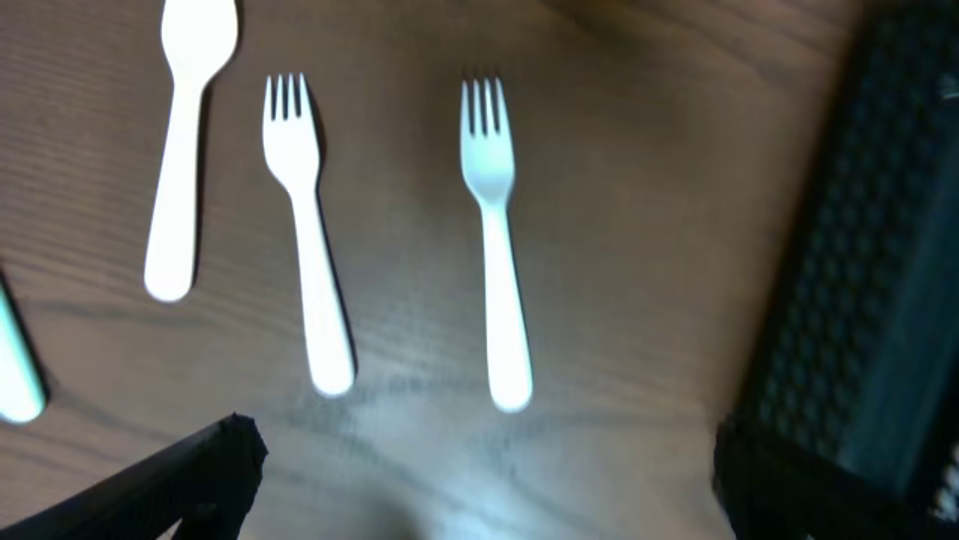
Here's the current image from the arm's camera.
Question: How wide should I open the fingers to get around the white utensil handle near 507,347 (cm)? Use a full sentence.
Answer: The white utensil handle near 507,347 has a width of 1.8 cm.

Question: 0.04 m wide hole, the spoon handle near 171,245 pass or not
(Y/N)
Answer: Y

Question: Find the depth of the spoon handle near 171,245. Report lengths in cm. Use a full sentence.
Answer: The spoon handle near 171,245 appears at a camera distance of 23.8 cm.

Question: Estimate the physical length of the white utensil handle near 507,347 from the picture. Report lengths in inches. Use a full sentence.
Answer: Taking its longest dimension, the white utensil handle near 507,347 measures about 4.2 in.

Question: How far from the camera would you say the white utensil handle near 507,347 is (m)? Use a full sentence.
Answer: In camera coordinates, the white utensil handle near 507,347 has a depth of 0.251 m.

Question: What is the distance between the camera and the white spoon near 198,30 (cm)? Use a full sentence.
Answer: Relative to the camera, the white spoon near 198,30 sits at a depth of 22.5 cm.

